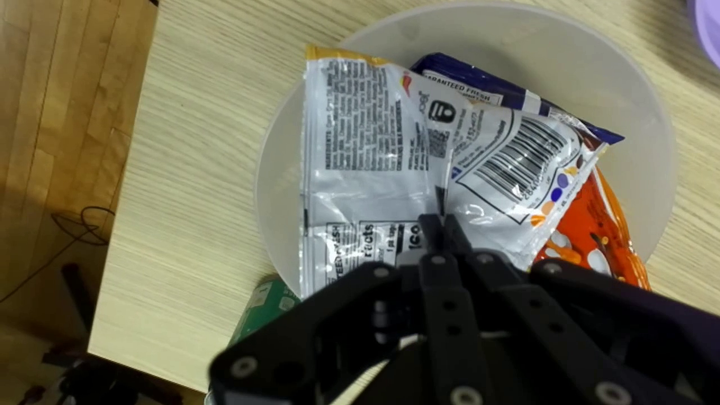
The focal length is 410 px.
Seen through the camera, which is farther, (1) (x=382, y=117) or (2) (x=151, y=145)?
(2) (x=151, y=145)

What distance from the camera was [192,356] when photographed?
0.407 m

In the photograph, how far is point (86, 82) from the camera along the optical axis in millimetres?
1036

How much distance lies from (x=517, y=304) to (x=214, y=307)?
332mm

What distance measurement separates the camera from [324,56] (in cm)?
15.7

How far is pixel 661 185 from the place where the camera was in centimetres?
18.9

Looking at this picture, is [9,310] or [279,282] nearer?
[279,282]

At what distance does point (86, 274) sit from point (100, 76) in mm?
705

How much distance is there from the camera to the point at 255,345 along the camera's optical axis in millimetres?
91

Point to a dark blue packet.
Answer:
(478, 82)

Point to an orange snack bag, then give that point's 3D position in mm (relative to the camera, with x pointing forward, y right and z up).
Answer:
(597, 230), at (198, 113, -16)

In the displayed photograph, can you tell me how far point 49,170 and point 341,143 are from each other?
53.25 inches

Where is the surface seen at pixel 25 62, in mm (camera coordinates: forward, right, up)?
(1022, -843, 337)

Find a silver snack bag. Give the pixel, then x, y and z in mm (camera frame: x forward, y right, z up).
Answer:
[365, 194], at (161, 1, 1)

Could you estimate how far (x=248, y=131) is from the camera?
0.281 metres

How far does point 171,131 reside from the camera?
0.938ft

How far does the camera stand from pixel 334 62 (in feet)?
0.518

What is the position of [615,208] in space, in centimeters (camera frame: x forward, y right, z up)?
(20.0, 12.2, -0.5)

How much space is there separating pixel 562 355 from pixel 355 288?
0.052 meters

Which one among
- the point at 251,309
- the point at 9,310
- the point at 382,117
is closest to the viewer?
the point at 382,117
